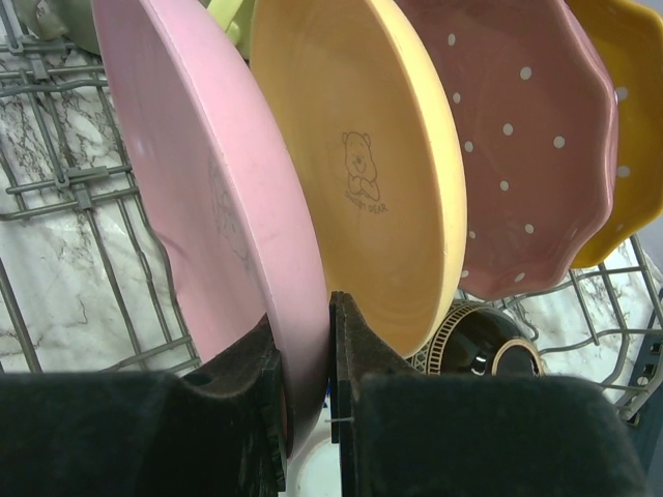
point (434, 57) → the dark brown bowl @ (488, 347) length: 0.20m
the dark brown bowl @ (488, 347) range from camera: 0.29m
point (209, 335) depth from viewpoint: 0.24m
the pink white-dotted plate @ (518, 155) camera range: 0.22m
